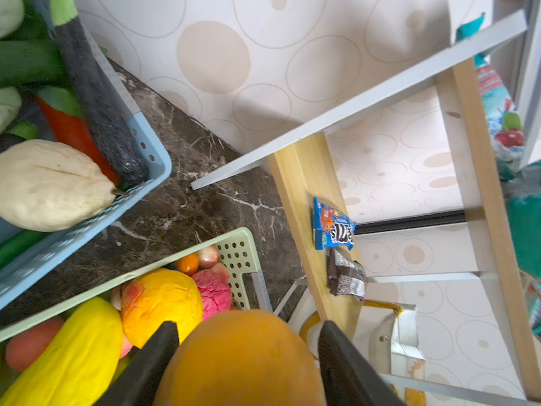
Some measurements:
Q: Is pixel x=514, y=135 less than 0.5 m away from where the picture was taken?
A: yes
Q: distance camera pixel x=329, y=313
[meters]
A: 0.306
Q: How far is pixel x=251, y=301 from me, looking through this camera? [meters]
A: 0.359
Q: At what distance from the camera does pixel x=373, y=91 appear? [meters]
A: 0.203
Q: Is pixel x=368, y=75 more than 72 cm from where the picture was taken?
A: no
